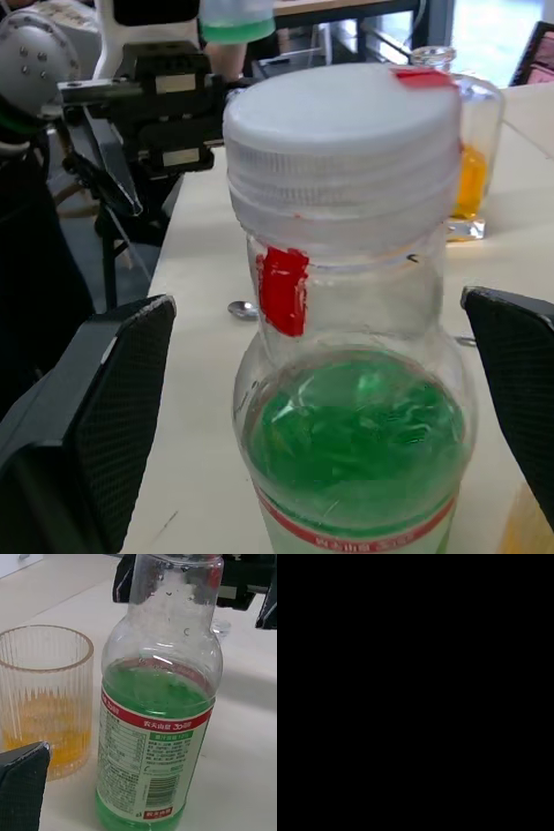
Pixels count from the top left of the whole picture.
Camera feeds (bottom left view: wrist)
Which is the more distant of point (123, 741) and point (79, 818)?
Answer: point (79, 818)
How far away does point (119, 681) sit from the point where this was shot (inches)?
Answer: 7.4 inches
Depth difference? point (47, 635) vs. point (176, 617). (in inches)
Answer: 3.8 inches
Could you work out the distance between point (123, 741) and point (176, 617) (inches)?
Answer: 2.9 inches
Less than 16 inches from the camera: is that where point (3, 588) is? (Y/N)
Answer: N
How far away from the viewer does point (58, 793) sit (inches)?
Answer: 10.5 inches
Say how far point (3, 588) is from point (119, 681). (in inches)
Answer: 18.9 inches
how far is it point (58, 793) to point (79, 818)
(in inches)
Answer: 1.1 inches
